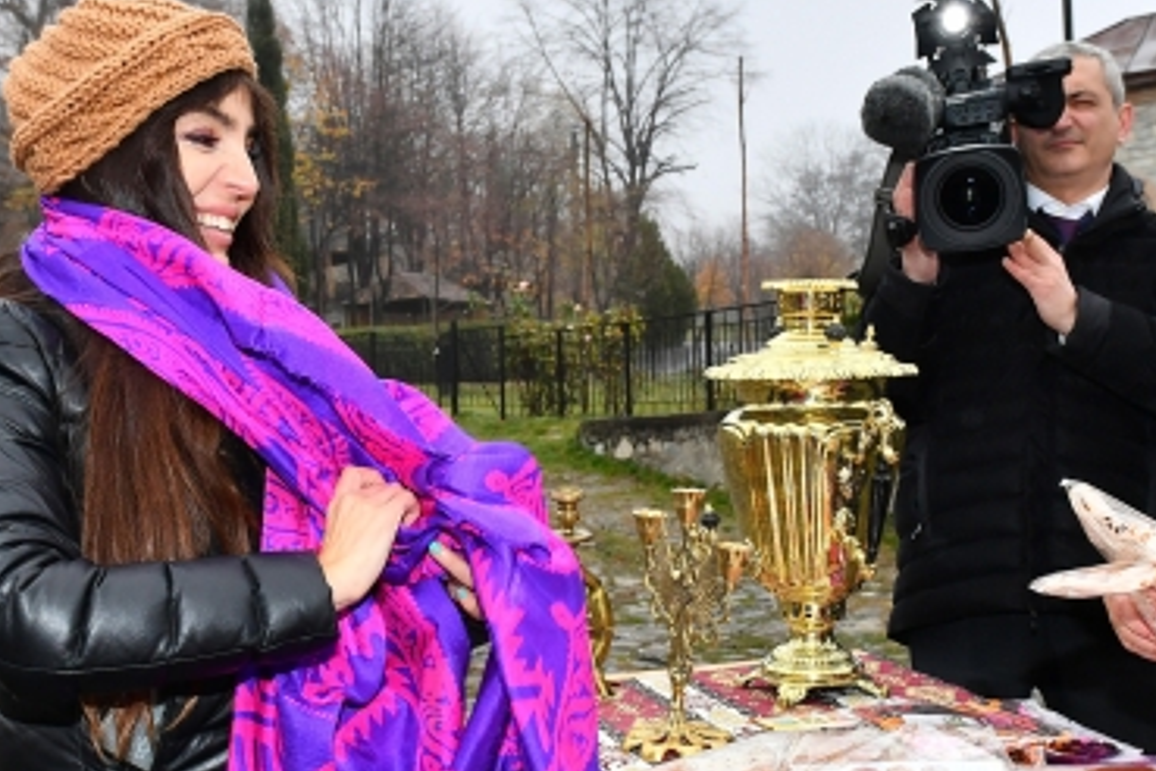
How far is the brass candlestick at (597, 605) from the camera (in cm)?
289.7
